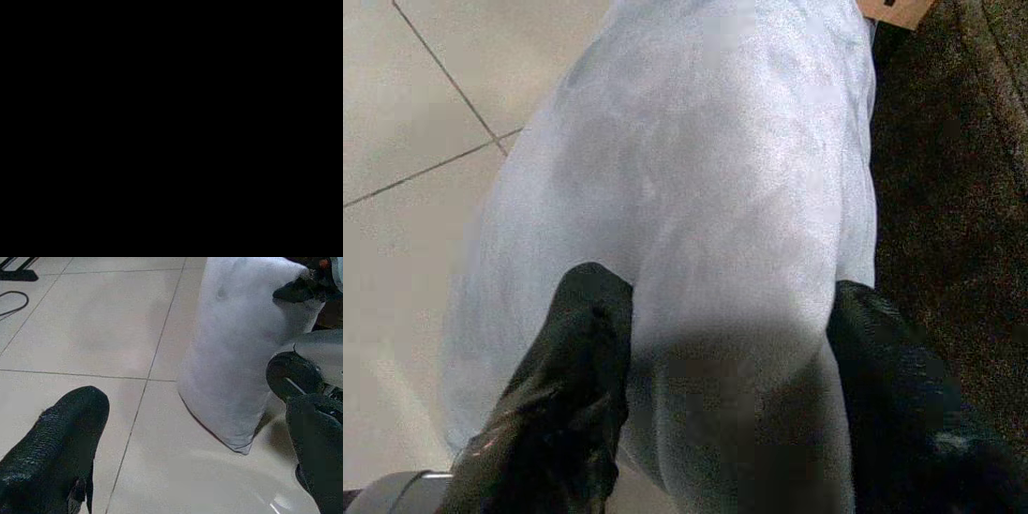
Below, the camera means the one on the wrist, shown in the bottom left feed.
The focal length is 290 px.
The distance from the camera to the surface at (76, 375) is 0.849m.
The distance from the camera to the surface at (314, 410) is 0.083m.
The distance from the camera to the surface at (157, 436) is 0.696m.
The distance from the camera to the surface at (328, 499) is 0.078m.
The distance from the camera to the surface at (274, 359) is 0.411m.
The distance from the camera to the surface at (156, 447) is 0.682m.
